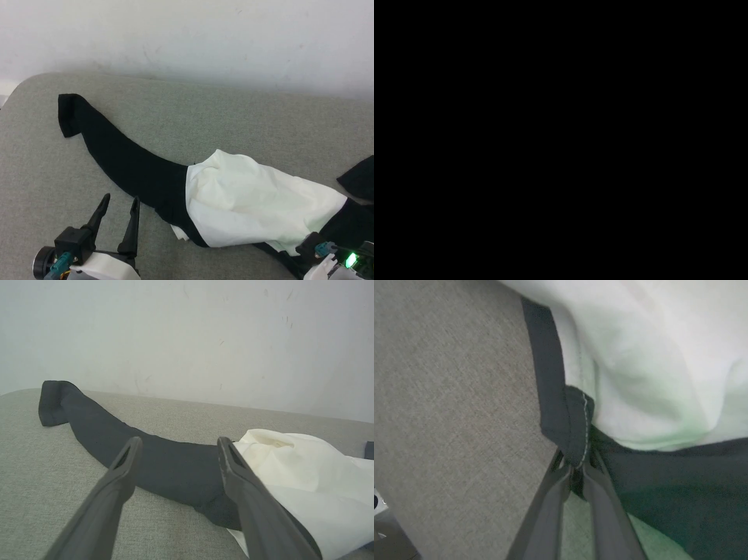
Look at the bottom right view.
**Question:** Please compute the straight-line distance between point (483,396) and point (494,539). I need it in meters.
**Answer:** 0.077

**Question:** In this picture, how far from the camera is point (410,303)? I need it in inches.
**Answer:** 4.4

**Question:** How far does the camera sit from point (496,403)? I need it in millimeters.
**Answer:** 108

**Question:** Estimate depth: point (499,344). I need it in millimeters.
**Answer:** 108

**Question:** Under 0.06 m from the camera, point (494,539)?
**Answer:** No

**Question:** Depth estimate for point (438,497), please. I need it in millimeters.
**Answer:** 108

